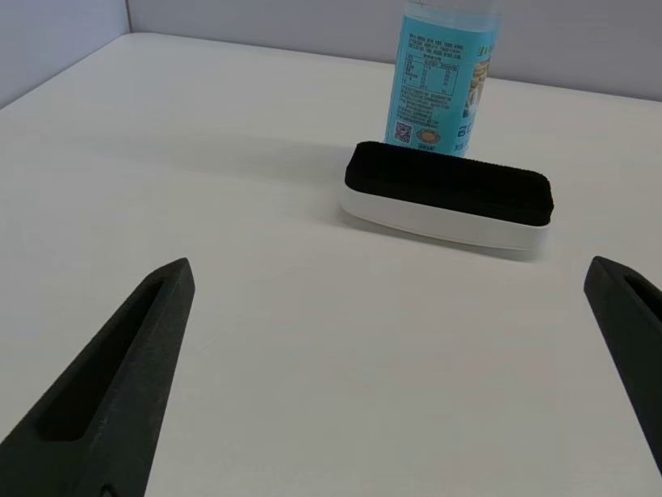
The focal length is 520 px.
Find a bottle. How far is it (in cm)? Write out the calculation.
Location: (448, 33)
Opposite edges: (395, 63), (484, 79)
Span in pixels = √((484 - 395)² + (79 - 63)²) = 90 px
True span ≈ 5.8 cm
Distance = focal length × true span / span in pixels = 520 × 5.8 / 90 = 33.5 cm
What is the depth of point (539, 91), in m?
0.571
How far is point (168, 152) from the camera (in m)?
0.381
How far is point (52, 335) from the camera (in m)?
0.237
